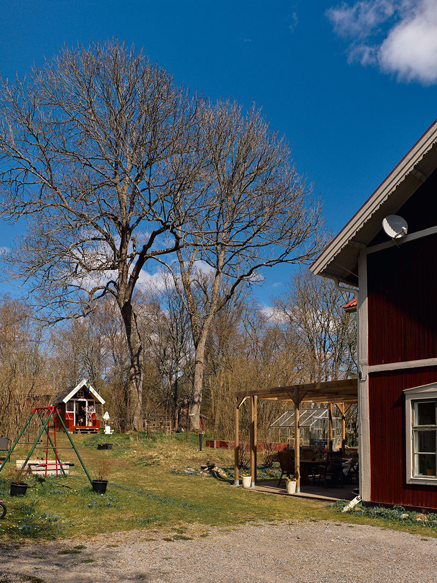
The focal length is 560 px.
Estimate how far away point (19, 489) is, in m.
10.641
